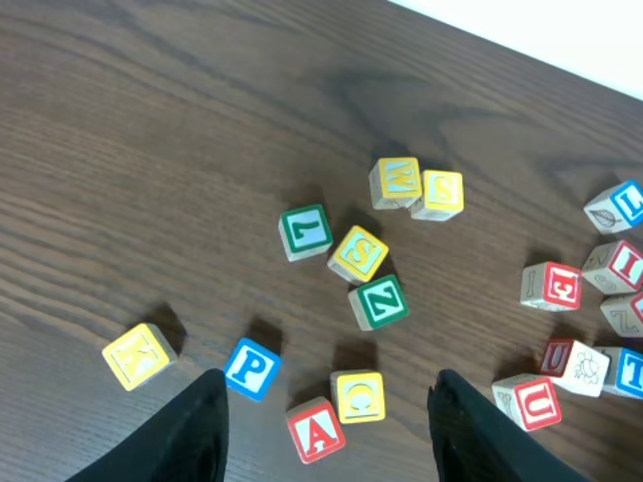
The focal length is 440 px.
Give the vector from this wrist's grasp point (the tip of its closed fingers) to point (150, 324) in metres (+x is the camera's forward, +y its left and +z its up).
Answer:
(0.190, 0.112, -0.021)

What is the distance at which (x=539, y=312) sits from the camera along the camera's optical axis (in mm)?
341

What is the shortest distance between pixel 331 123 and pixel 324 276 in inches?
4.90

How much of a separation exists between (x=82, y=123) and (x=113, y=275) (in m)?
0.12

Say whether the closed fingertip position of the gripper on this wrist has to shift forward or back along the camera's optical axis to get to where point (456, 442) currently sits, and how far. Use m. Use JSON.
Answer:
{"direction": "back", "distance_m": 0.027}

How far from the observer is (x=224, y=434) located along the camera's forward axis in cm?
9.3

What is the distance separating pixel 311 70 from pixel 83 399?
0.30 m

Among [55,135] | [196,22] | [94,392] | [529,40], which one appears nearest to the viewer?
[94,392]

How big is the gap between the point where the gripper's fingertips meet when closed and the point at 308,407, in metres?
0.20

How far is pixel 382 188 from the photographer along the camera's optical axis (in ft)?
1.03

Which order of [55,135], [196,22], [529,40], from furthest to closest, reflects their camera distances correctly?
1. [529,40]
2. [196,22]
3. [55,135]

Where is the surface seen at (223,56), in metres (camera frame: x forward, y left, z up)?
(0.352, 0.080, 0.149)

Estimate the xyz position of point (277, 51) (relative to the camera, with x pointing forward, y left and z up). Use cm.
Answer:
(36.0, 3.6, 15.7)

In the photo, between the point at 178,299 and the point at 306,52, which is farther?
the point at 306,52

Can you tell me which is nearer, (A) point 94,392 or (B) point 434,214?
(A) point 94,392

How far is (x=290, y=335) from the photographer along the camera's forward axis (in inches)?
12.25

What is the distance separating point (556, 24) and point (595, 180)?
13.6 cm

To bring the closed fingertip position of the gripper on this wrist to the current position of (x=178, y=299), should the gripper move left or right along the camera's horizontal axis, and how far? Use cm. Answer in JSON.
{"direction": "left", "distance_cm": 10.0}

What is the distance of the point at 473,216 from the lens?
352 mm

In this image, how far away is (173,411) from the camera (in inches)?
2.94

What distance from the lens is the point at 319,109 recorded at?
354 mm

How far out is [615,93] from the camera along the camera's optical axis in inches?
15.75

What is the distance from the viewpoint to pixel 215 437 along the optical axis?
8.6 centimetres

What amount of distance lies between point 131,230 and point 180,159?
63mm

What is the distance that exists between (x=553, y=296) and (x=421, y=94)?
0.19 m

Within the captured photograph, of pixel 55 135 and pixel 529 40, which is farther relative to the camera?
pixel 529 40

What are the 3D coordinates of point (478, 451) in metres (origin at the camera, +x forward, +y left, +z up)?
(0.066, -0.024, -0.032)
